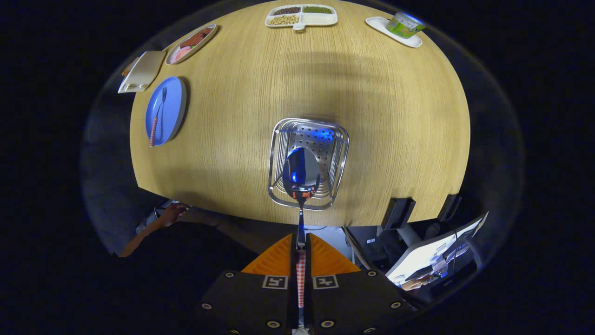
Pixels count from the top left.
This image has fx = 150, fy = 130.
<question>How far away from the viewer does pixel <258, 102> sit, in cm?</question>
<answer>about 22.7cm</answer>
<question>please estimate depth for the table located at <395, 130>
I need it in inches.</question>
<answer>about 8.5in</answer>
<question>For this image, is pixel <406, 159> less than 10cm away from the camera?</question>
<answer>no</answer>
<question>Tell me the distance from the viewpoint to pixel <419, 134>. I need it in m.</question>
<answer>about 0.209m</answer>
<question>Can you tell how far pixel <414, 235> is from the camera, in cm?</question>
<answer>about 49.3cm</answer>
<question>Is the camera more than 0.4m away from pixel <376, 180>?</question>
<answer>no</answer>
